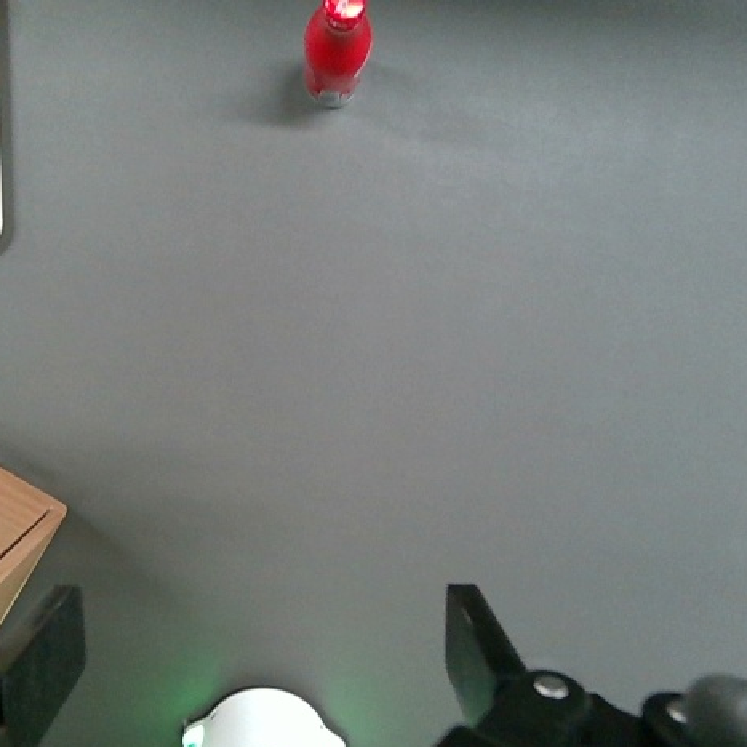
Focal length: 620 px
How far do I need to slide sideways to line up with the bottle seen at x=338, y=35?
A: 37 mm left
B: 37 mm right
-> B: 37 mm right
Estimate depth: the bottle seen at x=338, y=35.
A: 422 mm
B: 52 mm
C: 104 mm
D: 210 mm
-> A: 422 mm
